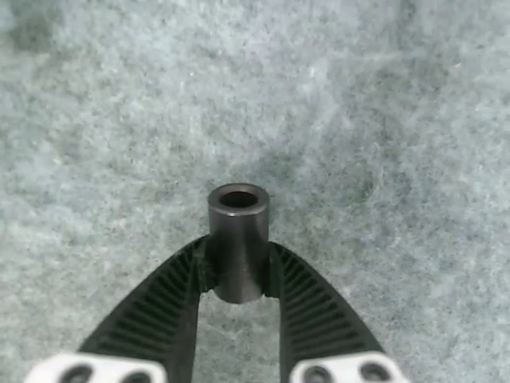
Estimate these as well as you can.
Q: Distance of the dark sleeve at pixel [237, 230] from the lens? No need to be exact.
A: 11 cm.
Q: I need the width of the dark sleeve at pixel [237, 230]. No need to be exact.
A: 2 cm.
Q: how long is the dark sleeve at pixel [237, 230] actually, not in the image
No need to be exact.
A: 4 cm.
